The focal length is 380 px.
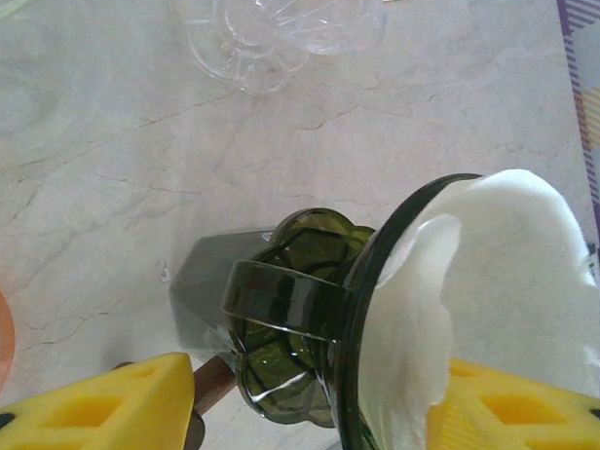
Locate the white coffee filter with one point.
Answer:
(498,286)

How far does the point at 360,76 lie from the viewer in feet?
1.056

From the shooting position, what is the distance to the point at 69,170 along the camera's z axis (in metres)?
0.206

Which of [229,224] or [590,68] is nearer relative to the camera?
[229,224]

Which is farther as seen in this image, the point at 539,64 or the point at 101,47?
the point at 539,64

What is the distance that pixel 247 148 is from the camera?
0.263m

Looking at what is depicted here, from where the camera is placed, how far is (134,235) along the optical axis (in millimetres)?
221

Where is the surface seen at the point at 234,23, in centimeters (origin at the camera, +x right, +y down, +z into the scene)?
(-4.5, -13.9, 26.2)

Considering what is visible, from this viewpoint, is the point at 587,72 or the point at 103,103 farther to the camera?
the point at 587,72

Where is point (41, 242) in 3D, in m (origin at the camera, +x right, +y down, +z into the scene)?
(-0.135, 0.009, 0.197)

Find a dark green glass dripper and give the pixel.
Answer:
(303,314)

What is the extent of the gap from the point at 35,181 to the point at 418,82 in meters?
0.319

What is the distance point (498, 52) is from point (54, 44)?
0.440 meters

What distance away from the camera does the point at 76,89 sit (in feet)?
0.687

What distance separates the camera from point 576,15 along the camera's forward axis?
56.3 cm

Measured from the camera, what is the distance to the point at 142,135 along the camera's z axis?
0.744ft

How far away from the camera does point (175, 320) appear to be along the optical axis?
23.1cm

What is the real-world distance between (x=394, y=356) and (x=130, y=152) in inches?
7.86

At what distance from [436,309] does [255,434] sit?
0.225 metres
